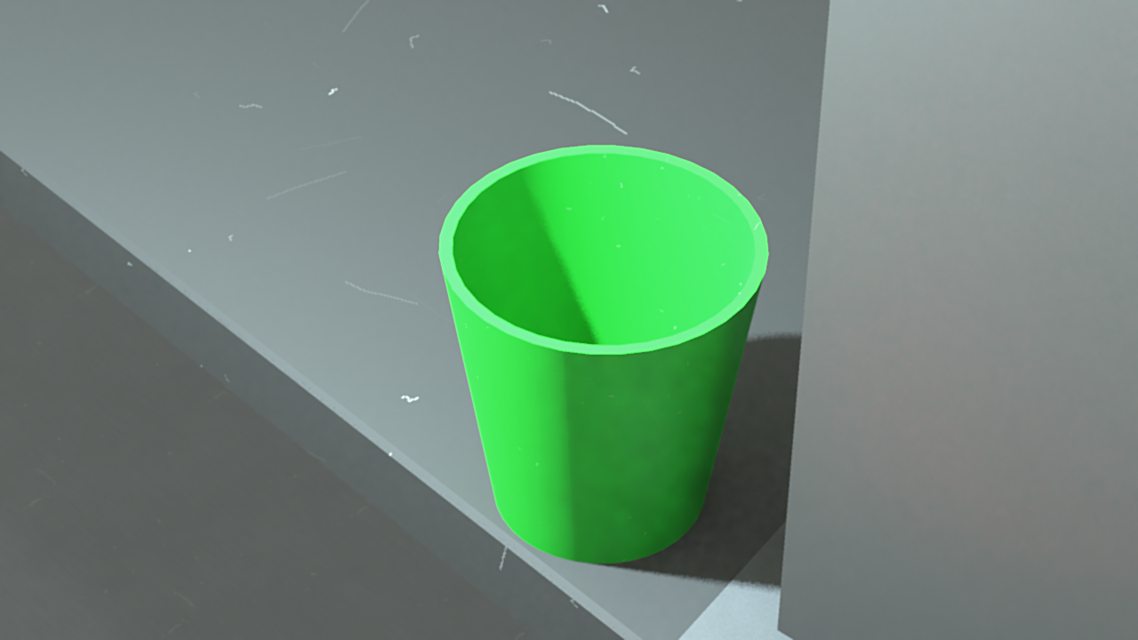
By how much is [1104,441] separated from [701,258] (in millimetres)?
155

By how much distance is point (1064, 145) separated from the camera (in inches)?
19.80

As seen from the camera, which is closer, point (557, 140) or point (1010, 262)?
point (1010, 262)

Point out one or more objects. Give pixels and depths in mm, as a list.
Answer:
- cup (602,278): 682 mm

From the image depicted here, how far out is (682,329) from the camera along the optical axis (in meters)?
0.680

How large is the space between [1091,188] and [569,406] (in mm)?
161

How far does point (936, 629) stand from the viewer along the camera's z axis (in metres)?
0.606

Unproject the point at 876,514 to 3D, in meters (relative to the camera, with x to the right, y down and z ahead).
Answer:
(0.071, 0.045, 0.599)

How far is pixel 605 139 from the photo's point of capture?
0.805 meters

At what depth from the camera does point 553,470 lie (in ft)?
2.103

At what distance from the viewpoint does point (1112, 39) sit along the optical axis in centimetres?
48.2

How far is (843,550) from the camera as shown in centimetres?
61.5

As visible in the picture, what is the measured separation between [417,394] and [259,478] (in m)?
1.316

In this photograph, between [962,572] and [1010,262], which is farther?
[962,572]

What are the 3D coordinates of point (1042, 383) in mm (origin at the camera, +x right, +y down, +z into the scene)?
(99, 13, 541)

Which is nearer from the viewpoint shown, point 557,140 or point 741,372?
point 741,372

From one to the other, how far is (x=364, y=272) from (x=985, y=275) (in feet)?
0.867

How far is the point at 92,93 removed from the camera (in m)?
0.822
